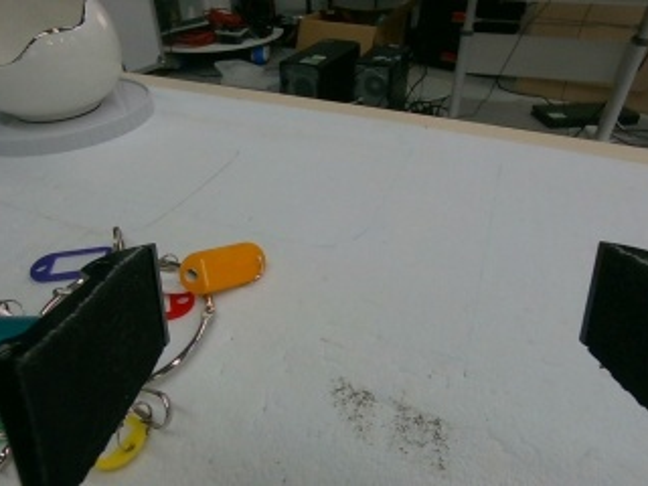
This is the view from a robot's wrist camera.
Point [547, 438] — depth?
Around 16.9 centimeters.
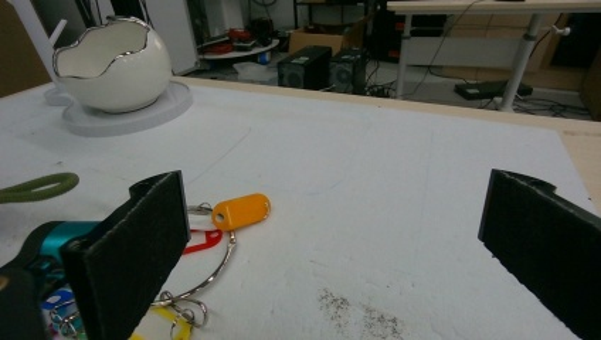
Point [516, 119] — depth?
Around 38.8 centimeters.
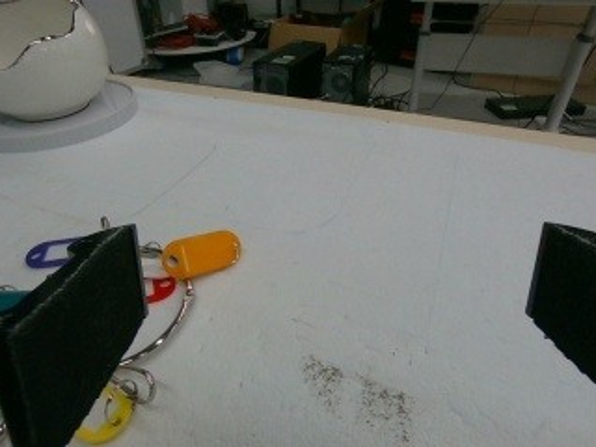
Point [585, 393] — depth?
Around 17.5 centimeters.
